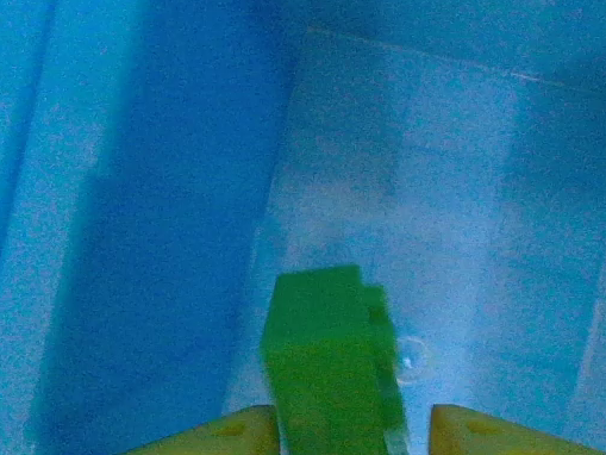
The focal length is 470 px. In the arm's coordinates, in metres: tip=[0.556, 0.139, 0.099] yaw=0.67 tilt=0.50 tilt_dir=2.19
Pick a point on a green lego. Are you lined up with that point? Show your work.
Green lego: pixel (328, 405)
Spot straight below the gripper: (353, 428)
Error right in the image ≈ -0.005 m
Error up in the image ≈ 0.009 m
Image right, in the arm's axes = (cos(yaw), sin(yaw)) = (cos(0.67), sin(0.67)) = (0.784, 0.621)
Image up, in the arm's axes = (-sin(yaw), cos(yaw)) = (-0.621, 0.784)
Move = error right × image right + error up × image up = -0.005 × (0.784, 0.621) + 0.009 × (-0.621, 0.784) = (-0.010, 0.004) m
Goal = tip + move = (0.556, 0.139) + (-0.010, 0.004) = (0.546, 0.143) m
Length of the move = √((-0.010)² + 0.004²) = 0.011 m
Lined up (within 0.02 m)? 0.011 < 0.02, so yes
